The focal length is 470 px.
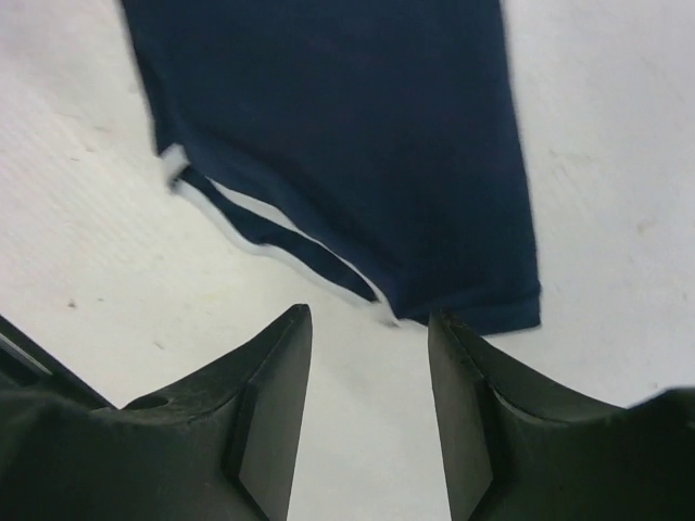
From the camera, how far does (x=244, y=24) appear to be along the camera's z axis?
191 millimetres

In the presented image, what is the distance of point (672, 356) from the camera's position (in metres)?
0.267

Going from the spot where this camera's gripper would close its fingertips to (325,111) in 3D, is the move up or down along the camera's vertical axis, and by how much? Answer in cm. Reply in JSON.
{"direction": "up", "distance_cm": 8.3}

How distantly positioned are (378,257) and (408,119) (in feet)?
0.227

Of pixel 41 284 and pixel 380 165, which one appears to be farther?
pixel 41 284

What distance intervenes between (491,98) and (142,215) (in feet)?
0.571

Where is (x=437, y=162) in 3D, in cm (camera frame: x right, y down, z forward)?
(4.1, -4.5, 21.2)

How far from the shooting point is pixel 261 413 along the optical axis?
0.281 feet

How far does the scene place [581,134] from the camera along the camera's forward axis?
0.213 meters

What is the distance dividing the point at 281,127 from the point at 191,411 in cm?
16.1

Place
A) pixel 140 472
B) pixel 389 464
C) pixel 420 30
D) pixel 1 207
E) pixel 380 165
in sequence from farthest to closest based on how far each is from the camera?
pixel 389 464 → pixel 1 207 → pixel 380 165 → pixel 420 30 → pixel 140 472

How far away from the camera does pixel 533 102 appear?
8.17 inches

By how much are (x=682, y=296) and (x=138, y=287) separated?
298 mm

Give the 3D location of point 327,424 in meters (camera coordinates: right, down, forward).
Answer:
(-0.012, 0.104, 0.298)

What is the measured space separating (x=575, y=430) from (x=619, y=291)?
9.50 inches

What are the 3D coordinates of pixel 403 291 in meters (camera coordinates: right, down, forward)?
(0.029, 0.016, 0.241)

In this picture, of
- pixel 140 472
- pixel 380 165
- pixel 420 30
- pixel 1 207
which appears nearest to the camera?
pixel 140 472

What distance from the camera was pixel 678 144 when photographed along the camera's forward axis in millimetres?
213

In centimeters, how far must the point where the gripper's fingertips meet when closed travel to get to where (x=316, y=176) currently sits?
9.1

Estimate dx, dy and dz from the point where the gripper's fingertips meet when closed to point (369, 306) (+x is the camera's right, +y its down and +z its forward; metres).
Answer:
(0.006, 0.007, 0.109)

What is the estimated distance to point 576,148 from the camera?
0.216 meters

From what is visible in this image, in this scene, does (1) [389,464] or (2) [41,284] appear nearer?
(2) [41,284]

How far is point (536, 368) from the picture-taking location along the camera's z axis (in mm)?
273

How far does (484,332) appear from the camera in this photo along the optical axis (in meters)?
0.254

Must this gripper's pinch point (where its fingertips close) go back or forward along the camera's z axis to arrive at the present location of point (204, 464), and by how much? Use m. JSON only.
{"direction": "back", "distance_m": 0.087}

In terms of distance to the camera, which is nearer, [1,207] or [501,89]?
[501,89]

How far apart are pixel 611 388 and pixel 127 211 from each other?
29.2cm
